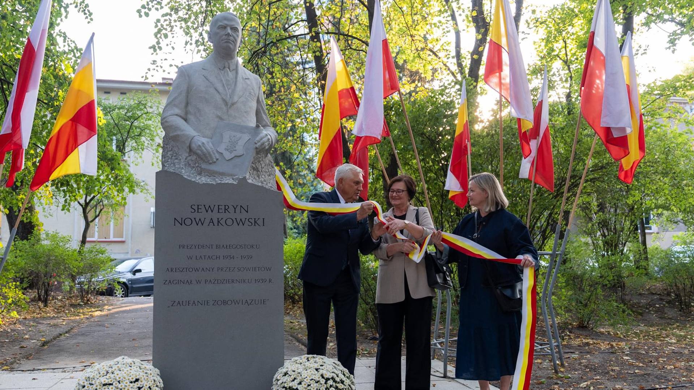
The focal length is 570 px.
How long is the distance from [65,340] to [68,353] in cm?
128

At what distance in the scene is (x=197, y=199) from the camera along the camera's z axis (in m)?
4.07

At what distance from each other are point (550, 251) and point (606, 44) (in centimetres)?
558

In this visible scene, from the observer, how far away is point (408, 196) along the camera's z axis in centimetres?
453

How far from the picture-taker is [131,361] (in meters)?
3.79

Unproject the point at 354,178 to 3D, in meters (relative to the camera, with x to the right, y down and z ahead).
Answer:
(0.05, -0.13, 4.34)

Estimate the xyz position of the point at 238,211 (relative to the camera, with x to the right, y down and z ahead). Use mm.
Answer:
(-783, 119, 4137)

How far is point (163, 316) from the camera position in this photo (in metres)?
3.90

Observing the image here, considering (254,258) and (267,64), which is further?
(267,64)

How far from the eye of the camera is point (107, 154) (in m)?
12.0

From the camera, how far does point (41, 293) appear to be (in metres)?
12.7

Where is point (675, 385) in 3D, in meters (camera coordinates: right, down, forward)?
(3.18, 1.85, 5.54)

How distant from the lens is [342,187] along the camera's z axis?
4.38m

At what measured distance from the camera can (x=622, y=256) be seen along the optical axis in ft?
36.8

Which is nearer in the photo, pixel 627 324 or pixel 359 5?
pixel 627 324

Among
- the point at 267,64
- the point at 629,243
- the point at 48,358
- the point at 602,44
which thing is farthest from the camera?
the point at 629,243

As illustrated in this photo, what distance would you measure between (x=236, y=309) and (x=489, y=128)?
5.52 metres

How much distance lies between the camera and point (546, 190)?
27.9 ft

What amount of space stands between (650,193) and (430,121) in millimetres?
8230

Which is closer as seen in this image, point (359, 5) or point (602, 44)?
point (602, 44)

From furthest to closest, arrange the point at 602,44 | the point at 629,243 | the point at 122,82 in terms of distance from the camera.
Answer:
the point at 122,82
the point at 629,243
the point at 602,44

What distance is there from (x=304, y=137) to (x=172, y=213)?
31.3ft

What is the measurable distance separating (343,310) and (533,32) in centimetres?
1413
